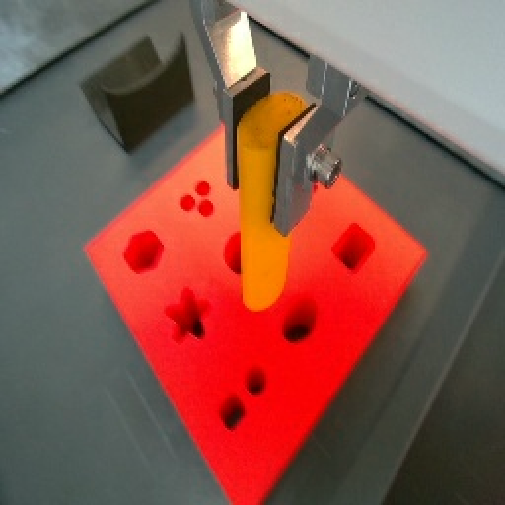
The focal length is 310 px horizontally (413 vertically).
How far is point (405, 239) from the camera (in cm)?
28.3
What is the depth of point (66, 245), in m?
0.360
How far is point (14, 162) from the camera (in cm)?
42.2
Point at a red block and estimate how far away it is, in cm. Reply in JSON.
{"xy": [247, 387], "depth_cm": 25.1}
